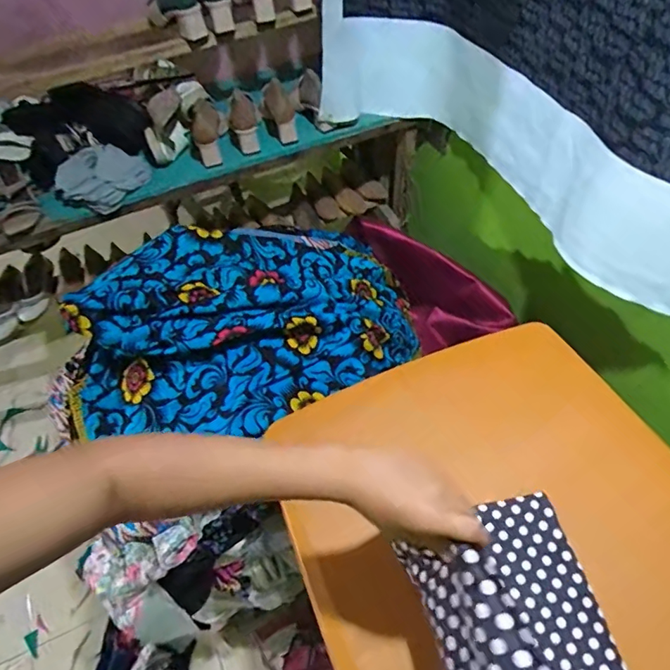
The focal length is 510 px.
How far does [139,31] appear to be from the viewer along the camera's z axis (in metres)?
1.15

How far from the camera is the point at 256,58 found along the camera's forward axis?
63.28 inches

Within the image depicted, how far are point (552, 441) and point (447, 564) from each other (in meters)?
0.37

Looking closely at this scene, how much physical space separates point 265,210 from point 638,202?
122.2 centimetres

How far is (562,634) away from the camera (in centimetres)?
53.1

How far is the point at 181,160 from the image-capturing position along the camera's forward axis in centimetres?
128.1

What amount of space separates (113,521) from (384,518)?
205 mm

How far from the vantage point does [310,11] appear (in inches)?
48.58

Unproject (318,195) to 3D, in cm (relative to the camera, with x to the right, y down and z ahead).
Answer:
(-5.8, -49.1, 178.6)

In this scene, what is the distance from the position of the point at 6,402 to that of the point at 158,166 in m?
0.95

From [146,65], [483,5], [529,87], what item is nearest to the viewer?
[529,87]

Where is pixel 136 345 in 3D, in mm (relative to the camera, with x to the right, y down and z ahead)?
(-314, 16, 804)

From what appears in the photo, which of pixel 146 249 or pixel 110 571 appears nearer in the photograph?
pixel 110 571

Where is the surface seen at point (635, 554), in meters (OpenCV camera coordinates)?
(0.407, 0.297, 0.687)

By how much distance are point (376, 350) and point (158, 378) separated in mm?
378

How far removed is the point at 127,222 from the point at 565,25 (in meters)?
1.36

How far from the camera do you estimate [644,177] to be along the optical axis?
2.685ft

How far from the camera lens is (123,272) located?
0.90m

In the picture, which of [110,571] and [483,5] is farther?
[483,5]

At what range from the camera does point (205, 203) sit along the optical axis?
2189 millimetres

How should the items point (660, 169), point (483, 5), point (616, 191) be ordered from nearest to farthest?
point (660, 169) < point (616, 191) < point (483, 5)

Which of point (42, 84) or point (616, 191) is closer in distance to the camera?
point (616, 191)

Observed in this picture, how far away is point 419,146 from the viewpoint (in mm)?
1520
